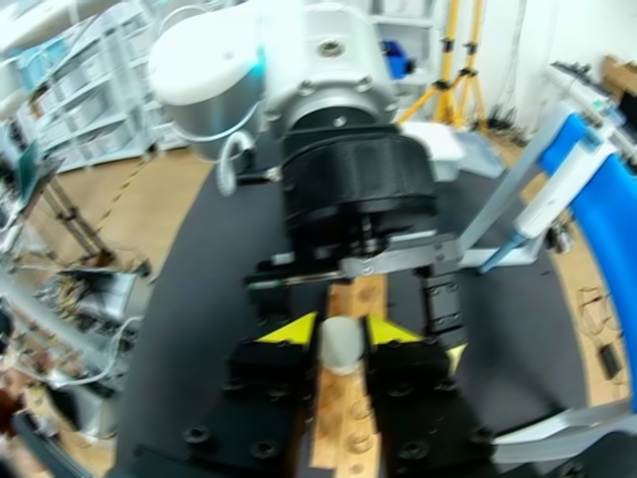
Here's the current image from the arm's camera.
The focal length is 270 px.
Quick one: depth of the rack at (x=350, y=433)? 0.186 m
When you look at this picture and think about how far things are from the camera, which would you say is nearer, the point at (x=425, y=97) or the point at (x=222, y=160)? The point at (x=222, y=160)
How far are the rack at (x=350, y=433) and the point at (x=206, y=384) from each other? 0.206 m
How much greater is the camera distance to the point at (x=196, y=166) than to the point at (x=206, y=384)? 1.654 m
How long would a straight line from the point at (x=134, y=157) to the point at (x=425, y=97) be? 2.781 m
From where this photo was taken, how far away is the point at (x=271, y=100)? 0.152 m
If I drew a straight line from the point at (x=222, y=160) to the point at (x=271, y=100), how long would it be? 0.117 m
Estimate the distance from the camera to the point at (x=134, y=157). 2.261 m
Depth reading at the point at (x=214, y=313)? 0.361 m
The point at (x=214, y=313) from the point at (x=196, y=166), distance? 1.921 m
